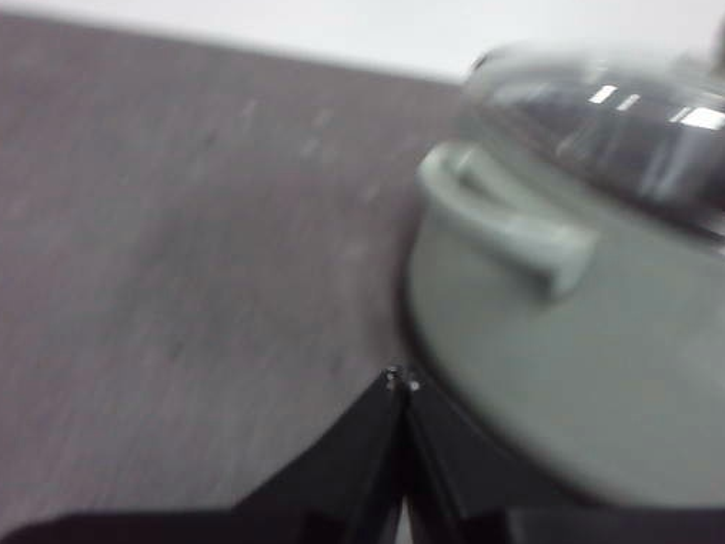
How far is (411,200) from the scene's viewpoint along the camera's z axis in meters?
0.475

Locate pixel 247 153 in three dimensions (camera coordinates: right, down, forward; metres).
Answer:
(-0.086, -0.089, 0.492)

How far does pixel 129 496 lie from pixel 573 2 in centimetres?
75.6

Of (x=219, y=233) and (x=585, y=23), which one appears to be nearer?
(x=219, y=233)

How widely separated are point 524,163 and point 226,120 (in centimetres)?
36.0

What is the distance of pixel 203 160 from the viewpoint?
46.7cm

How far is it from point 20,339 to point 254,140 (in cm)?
26.2

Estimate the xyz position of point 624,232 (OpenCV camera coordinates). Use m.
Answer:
(0.083, -0.013, 0.201)

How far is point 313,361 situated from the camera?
0.315m

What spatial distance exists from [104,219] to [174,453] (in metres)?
0.177

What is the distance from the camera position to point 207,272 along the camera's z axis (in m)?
0.359

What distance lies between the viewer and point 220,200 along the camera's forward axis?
1.396ft

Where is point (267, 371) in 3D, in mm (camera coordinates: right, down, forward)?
(-44, 46, 304)

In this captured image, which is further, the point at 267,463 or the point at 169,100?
the point at 169,100

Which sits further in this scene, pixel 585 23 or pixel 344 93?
pixel 585 23

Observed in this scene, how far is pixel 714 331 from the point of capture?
0.195 meters

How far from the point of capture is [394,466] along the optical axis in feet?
0.365

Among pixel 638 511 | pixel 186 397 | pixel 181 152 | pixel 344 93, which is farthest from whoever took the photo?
pixel 344 93

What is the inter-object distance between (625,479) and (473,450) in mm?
166

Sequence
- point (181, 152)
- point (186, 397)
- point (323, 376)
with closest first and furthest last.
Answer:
1. point (186, 397)
2. point (323, 376)
3. point (181, 152)

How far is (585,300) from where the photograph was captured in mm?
215

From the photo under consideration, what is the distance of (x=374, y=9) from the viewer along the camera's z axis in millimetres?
750

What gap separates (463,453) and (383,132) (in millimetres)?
511
